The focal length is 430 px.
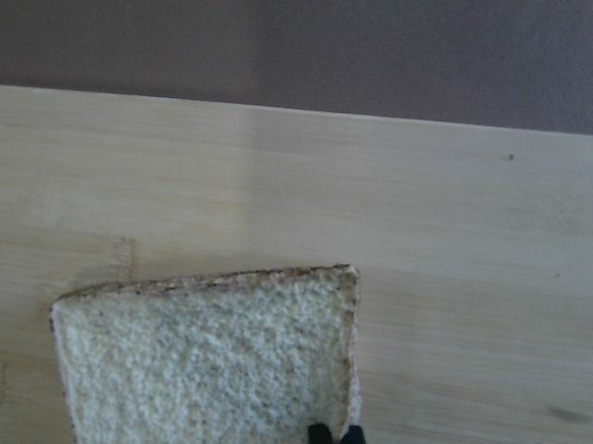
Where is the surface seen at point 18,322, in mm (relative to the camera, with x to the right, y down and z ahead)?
(-111, 41, 170)

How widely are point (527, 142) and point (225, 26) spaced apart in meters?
0.123

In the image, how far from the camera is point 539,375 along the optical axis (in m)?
0.153

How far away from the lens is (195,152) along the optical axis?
161 millimetres

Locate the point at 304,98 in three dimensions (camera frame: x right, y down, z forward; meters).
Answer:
(0.003, -0.048, 0.170)

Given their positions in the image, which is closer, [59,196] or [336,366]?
[336,366]

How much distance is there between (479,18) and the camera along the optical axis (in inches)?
6.37

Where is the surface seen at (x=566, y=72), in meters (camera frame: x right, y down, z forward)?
(0.101, -0.056, 0.160)

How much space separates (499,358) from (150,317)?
0.124 meters

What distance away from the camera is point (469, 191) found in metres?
0.152

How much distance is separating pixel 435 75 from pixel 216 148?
8.8 cm

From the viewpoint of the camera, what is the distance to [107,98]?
0.163 meters

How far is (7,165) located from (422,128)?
15.9 centimetres

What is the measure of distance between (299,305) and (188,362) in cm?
4.3

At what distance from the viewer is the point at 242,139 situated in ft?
0.522

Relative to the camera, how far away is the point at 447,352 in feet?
0.509

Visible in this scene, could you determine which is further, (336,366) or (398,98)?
(398,98)

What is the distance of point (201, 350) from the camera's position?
0.146 metres

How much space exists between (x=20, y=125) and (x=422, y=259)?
162 millimetres

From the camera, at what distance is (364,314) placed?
0.157 metres
